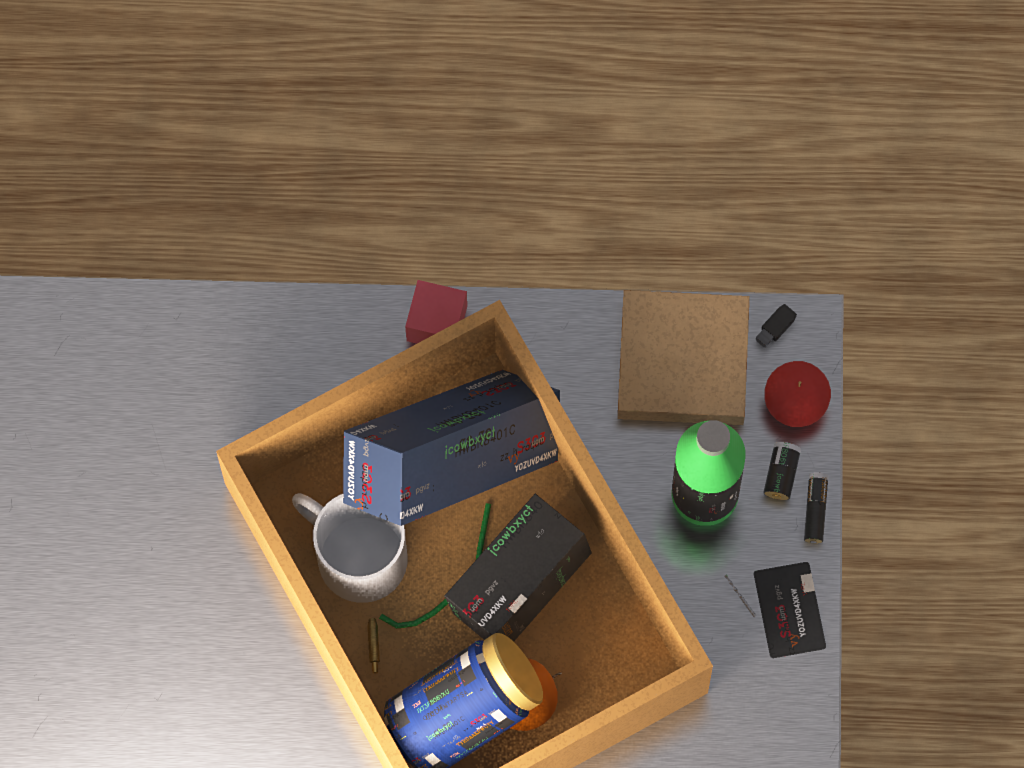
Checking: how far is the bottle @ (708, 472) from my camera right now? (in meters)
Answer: Around 4.00 m.
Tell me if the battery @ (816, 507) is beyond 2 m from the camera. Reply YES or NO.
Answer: YES
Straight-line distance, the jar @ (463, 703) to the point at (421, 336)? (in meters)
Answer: About 0.40 m apart.
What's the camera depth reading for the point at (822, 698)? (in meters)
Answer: Roughly 4.10 m.
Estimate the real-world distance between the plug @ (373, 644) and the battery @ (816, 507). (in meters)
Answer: 0.44 m or so.
